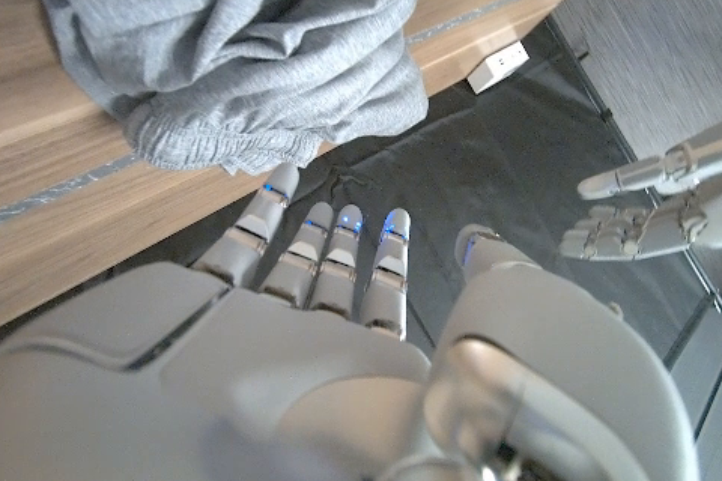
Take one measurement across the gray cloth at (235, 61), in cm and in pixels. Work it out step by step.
True size ≈ 25.7 cm
Opposite edges: (63, 61), (412, 61)
Size in pixels = 412 − 63 = 349 px
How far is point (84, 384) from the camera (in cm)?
5.2
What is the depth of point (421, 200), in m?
0.697
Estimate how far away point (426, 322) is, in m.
0.632
